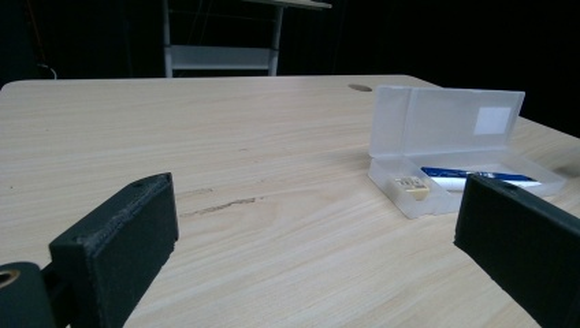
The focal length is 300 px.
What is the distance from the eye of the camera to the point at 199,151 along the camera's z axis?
1.007 feet

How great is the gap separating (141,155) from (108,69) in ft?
5.329

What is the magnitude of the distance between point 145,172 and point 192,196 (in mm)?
55

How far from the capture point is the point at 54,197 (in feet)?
0.734

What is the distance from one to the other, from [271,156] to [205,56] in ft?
5.597

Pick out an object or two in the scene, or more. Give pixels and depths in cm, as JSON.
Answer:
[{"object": "case", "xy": [452, 157], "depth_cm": 35.2}, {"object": "small eraser", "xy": [411, 186], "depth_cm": 27.8}]

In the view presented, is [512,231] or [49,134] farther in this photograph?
[49,134]

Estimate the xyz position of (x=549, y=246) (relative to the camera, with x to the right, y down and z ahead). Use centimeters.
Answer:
(5.3, 1.7, 6.0)

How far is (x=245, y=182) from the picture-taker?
27.0 cm

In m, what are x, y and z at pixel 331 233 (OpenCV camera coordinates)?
(0.032, 0.053, 0.228)

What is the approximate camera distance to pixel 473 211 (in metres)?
0.080

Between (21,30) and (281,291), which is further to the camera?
(21,30)

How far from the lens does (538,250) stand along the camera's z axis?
62 mm

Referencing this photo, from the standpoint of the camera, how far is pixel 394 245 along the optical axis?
22.5 cm

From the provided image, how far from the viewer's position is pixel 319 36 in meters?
2.012

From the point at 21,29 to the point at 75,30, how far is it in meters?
0.411

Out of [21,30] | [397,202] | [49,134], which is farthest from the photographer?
[21,30]

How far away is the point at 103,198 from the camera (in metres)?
0.229
